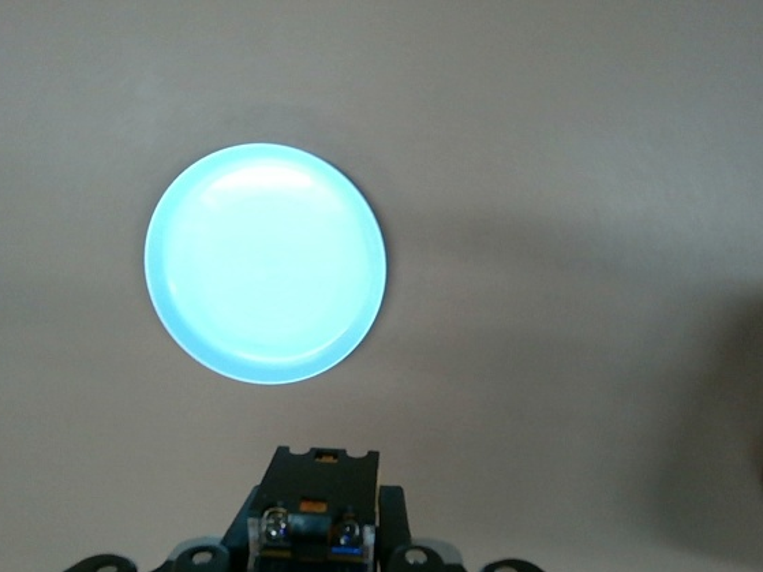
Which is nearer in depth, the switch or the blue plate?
Pretty sure it's the switch.

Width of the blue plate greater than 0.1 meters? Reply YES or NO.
YES

